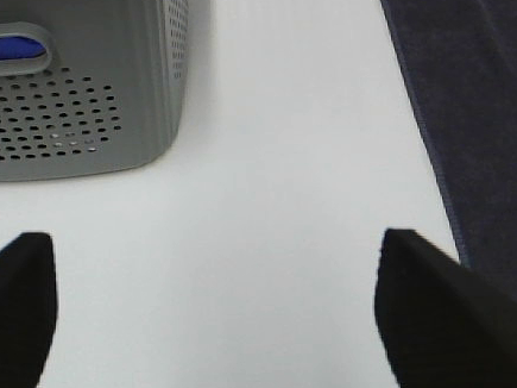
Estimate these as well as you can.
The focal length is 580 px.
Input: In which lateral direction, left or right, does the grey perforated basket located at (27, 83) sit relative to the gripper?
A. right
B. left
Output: B
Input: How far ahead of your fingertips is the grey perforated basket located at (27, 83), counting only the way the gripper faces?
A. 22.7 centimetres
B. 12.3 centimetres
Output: A
